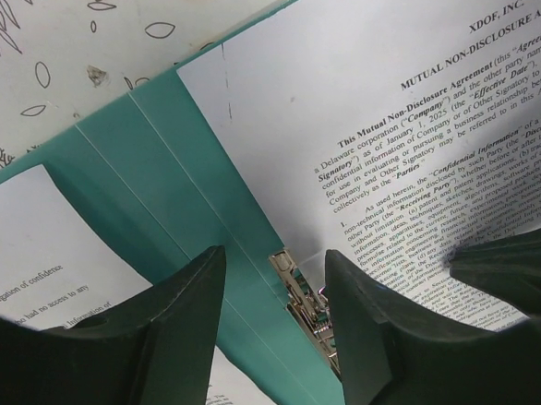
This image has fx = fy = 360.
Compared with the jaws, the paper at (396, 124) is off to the right.
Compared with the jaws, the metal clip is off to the right.
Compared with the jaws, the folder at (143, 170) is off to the left.
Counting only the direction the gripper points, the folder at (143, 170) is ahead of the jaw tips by 0.014 meters.
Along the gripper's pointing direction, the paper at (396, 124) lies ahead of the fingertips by 0.035 meters.
